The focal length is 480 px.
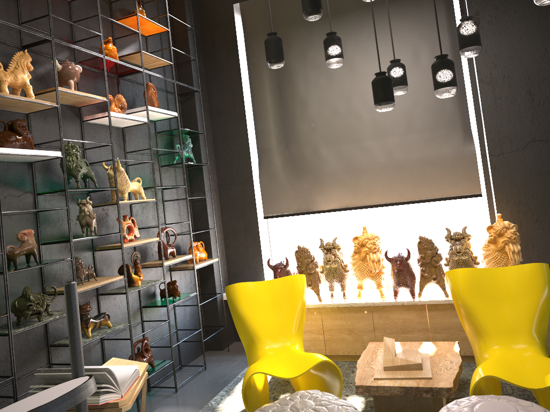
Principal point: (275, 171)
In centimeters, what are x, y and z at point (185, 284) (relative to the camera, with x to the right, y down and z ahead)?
(-90, 113, 477)

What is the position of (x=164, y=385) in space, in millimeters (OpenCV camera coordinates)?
(-962, 1871, 4141)

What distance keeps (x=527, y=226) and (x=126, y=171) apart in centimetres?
347

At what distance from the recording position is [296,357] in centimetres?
334

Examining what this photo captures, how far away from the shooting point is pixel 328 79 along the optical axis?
16.0ft

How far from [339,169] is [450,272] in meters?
1.80

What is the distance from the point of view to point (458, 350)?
10.9 feet

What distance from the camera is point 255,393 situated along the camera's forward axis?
342 centimetres

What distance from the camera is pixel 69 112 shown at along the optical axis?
3586 mm

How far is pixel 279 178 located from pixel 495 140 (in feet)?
6.93

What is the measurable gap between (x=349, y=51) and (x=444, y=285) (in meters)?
2.42

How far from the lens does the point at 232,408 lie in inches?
138

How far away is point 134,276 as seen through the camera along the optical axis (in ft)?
12.3

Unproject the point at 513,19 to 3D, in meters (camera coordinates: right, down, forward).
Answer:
(2.06, -1.32, 4.10)

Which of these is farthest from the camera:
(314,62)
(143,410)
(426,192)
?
(314,62)

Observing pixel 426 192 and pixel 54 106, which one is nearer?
pixel 54 106

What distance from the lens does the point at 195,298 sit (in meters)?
4.91

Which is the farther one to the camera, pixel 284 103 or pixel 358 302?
pixel 284 103

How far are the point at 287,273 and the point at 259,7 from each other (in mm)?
2847

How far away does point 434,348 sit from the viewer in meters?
3.41

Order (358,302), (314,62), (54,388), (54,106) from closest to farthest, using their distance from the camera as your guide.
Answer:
(54,388)
(54,106)
(358,302)
(314,62)

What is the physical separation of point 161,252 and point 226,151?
162cm

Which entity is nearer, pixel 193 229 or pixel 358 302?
pixel 358 302
